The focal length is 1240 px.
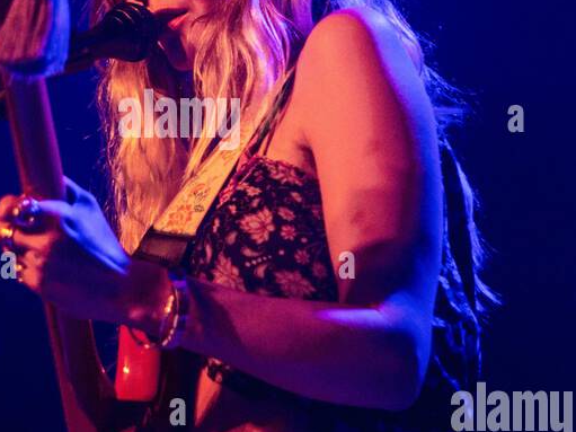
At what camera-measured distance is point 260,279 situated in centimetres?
151

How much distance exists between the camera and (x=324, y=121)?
1530mm

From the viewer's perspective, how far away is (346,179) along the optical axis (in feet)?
4.83

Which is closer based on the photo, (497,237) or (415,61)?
(415,61)

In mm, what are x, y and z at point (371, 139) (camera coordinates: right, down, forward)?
(98, -91, 1485)

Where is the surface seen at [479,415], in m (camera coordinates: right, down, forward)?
(0.34, 0.35, 2.25)

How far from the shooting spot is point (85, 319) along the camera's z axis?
4.86 ft

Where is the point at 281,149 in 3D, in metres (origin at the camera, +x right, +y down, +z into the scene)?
(-0.01, -0.09, 1.60)

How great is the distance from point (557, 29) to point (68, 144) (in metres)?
0.94

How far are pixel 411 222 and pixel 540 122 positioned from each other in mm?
991

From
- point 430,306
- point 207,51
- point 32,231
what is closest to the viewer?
point 32,231

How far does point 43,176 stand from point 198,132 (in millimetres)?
513

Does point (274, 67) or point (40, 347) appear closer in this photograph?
point (274, 67)

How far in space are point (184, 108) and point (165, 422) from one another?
0.53 meters

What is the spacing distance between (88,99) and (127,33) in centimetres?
69

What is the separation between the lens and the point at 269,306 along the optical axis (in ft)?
4.54

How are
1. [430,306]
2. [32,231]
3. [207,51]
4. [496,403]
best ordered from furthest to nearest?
[496,403], [207,51], [430,306], [32,231]

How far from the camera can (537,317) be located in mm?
2390

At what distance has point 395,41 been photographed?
158 cm

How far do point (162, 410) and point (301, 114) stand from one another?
0.41 m

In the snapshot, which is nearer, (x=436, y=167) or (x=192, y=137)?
(x=436, y=167)

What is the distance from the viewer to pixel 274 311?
1376mm

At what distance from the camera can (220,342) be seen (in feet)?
4.42
